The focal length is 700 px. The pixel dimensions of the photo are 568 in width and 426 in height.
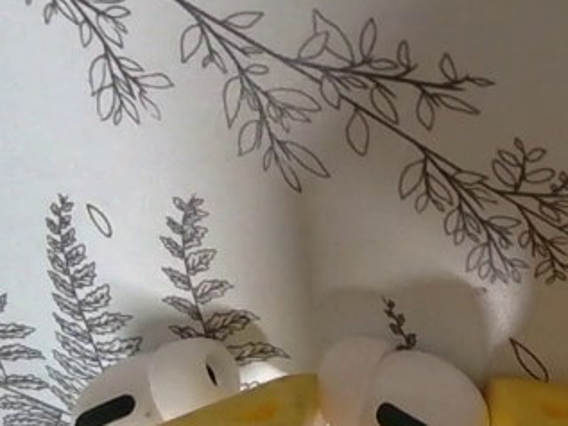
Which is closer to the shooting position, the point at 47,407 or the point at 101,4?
the point at 101,4

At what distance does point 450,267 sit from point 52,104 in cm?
5.4

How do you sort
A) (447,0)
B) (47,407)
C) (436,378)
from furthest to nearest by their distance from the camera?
(47,407), (436,378), (447,0)

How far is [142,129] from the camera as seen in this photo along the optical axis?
0.09 meters

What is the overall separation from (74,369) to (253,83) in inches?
2.44

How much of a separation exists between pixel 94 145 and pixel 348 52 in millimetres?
38

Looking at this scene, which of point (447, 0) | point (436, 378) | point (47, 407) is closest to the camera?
point (447, 0)

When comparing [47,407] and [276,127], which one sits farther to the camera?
[47,407]

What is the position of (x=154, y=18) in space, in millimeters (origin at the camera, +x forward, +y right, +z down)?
(81, -15, -22)

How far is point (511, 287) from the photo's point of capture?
3.21 inches

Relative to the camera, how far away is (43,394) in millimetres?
126

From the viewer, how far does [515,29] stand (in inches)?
2.60

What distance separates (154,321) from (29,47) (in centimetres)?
4.2

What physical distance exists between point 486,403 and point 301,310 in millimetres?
27

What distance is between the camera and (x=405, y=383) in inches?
3.45

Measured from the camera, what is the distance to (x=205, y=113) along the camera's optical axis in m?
0.09

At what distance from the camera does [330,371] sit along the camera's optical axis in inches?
3.73

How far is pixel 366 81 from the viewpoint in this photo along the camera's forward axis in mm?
75

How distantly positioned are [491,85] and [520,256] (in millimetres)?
21

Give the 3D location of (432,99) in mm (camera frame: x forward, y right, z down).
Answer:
(73, 16, -12)

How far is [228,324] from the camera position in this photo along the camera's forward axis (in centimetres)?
10.2

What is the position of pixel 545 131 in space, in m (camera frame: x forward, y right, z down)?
(0.070, 0.028, -0.008)
